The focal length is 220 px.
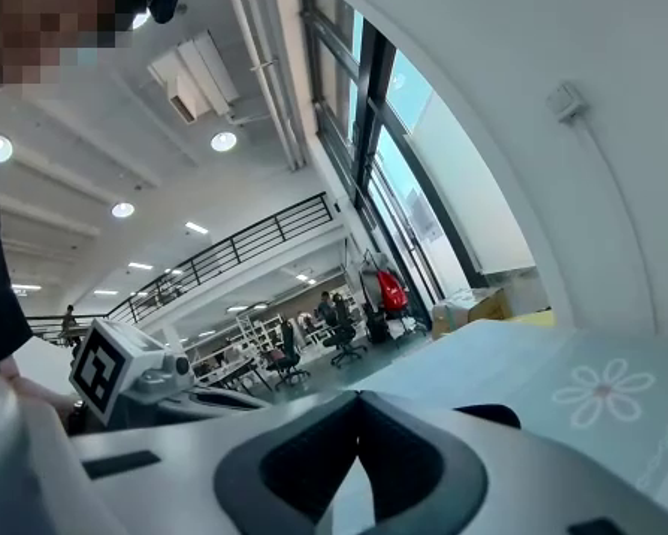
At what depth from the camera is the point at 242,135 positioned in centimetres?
478.6

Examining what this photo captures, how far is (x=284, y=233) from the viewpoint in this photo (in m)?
5.216

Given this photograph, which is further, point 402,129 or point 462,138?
point 402,129

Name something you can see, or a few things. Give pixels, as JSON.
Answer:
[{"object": "case", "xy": [487, 416]}]

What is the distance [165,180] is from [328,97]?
397.1cm

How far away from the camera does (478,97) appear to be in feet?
1.947

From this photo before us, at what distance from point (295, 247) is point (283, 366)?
2487 millimetres

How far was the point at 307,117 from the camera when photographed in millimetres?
4251

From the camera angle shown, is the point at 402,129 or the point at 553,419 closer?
the point at 553,419

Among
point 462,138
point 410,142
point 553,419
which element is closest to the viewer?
point 553,419

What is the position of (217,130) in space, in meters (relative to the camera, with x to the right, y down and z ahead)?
(-2.497, -2.874, 4.245)

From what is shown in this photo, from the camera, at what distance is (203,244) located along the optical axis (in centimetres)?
518.9

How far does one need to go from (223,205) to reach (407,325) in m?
4.724

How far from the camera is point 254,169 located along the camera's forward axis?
504.4cm

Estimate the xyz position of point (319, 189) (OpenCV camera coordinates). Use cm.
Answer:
(-37.6, -186.7, 530.9)

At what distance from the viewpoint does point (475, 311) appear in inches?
41.77

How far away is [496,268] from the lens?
1.375 metres

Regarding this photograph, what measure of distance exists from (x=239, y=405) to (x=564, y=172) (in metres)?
0.866
